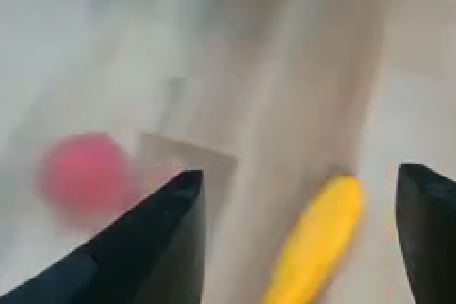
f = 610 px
Is the width of the smooth pink ball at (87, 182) larger than 1 cm? (yes/no) yes
Identify the direction, left or right, in which the smooth pink ball must move to be horizontally centred in the picture. right
